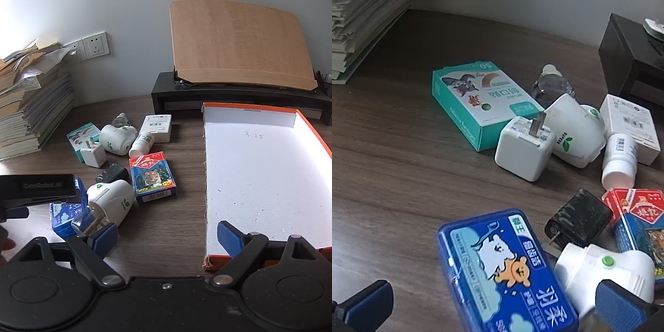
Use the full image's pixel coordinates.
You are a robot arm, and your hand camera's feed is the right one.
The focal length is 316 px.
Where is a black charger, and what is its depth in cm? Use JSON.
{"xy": [579, 223], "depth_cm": 21.8}
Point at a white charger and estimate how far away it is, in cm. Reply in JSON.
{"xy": [524, 149], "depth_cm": 23.8}
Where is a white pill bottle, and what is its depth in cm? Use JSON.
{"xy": [619, 159], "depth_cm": 25.6}
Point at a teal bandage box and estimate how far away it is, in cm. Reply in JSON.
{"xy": [478, 100], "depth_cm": 26.7}
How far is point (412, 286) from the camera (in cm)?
19.4
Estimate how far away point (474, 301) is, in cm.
15.1
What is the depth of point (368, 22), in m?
0.299
